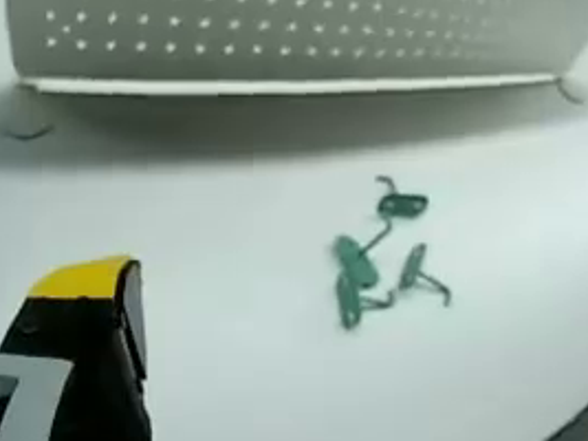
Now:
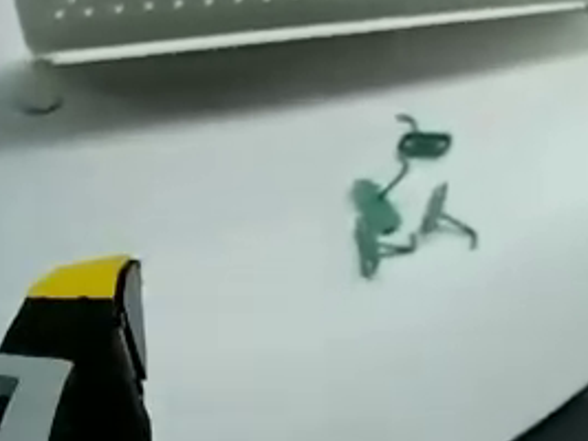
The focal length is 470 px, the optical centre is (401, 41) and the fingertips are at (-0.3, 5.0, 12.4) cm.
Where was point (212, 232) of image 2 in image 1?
[196, 277]
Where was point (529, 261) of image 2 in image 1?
[504, 317]
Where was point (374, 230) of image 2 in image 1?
[355, 284]
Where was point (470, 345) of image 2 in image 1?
[445, 395]
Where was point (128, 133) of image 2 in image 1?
[111, 169]
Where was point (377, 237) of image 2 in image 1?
[358, 291]
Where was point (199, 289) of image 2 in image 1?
[183, 331]
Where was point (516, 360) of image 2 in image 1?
[488, 410]
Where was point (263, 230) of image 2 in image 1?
[246, 279]
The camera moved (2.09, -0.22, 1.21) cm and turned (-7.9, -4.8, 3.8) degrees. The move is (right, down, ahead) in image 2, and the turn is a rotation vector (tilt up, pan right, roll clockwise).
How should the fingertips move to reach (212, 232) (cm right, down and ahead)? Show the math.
Same point in image 1: (196, 277)
Lens distortion: too large to triangulate
Depth ≈ 26.7 cm
Right of the camera ≈ -12.2 cm
Down from the camera ≈ 12.3 cm
Offset = (right, down, depth) − fingertips = (-12.2, 12.3, 26.7) − (-0.3, 5.0, 12.4) = (-11.9, 7.3, 14.3) cm
Between the fingers? no
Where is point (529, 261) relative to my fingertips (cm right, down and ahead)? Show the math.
Same point in image 1: (504, 317)
Lens distortion: too large to triangulate
Depth ≈ 30.9 cm
Right of the camera ≈ 9.4 cm
Down from the camera ≈ 16.1 cm
Offset = (right, down, depth) − fingertips = (9.4, 16.1, 30.9) − (-0.3, 5.0, 12.4) = (9.7, 11.1, 18.5) cm
Between the fingers? no
